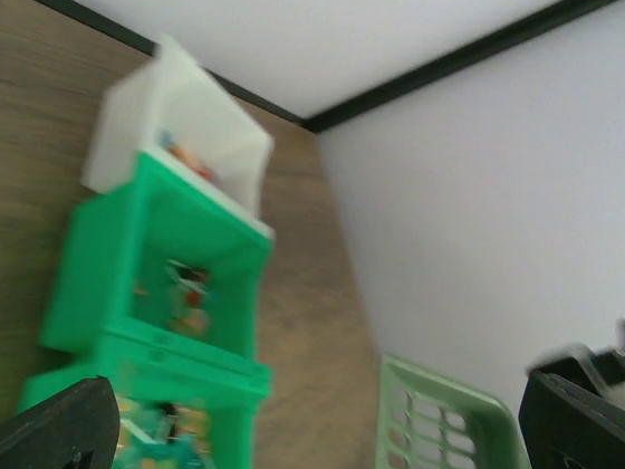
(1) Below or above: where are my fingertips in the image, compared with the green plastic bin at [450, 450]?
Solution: above
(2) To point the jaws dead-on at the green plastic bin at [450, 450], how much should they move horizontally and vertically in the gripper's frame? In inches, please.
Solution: right by 2.6 inches, then down by 4.6 inches
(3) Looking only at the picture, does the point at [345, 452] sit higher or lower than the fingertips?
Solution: lower
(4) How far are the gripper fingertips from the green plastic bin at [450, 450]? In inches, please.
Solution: about 6.3 inches
